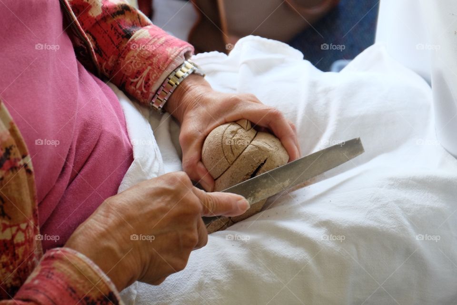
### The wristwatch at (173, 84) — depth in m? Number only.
0.66

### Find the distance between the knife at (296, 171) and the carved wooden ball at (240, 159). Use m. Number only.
0.05

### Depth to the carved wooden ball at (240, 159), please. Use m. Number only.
0.60

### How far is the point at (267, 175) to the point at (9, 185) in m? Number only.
0.22

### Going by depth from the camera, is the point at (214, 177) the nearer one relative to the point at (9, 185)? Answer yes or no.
No

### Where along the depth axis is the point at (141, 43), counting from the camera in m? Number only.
0.66

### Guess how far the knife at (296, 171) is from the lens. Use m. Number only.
0.60

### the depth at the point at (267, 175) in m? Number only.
0.58

